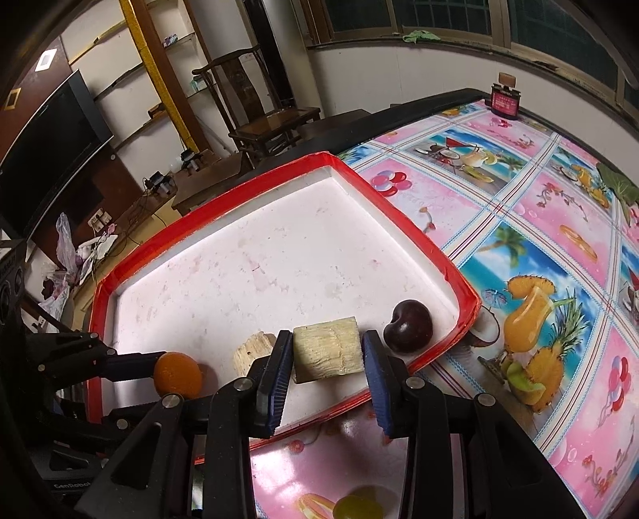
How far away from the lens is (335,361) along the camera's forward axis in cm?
11.1

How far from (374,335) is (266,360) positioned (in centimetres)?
5.1

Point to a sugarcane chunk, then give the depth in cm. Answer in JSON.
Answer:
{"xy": [328, 353], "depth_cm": 11.1}

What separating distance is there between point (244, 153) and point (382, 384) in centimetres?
123.0

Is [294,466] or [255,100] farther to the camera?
[255,100]

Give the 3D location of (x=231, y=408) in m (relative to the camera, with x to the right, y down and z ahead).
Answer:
(-0.030, 0.042, 0.065)

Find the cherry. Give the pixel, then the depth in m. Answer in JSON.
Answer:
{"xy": [408, 326], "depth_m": 0.121}

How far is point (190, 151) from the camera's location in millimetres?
1385

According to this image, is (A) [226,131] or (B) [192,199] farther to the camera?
(A) [226,131]

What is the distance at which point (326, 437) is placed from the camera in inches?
4.64

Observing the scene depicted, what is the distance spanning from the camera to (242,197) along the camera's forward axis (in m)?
0.224

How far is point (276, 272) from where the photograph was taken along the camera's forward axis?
184 millimetres

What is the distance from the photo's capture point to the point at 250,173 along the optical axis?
297 millimetres

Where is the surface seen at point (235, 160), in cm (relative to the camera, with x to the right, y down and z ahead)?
(-42.0, -53.0, 100.2)

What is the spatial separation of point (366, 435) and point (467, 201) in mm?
208

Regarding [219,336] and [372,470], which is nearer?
[372,470]

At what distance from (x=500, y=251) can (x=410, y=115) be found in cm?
28.8

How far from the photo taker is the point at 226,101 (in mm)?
1183

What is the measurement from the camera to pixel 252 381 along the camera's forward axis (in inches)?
3.12
